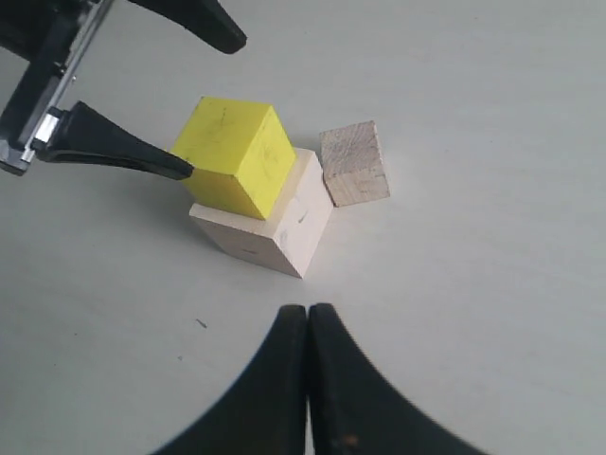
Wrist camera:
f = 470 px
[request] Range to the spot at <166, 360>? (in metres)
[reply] 0.405 m.
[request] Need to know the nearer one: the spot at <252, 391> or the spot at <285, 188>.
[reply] The spot at <252, 391>.
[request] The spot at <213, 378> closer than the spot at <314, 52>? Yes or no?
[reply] Yes.
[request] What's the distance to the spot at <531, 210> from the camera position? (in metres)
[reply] 0.374 m.
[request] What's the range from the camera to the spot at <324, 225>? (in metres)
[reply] 0.420 m.
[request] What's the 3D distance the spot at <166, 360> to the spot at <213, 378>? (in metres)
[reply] 0.050 m.
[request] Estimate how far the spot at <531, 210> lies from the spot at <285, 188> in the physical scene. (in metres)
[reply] 0.197 m.
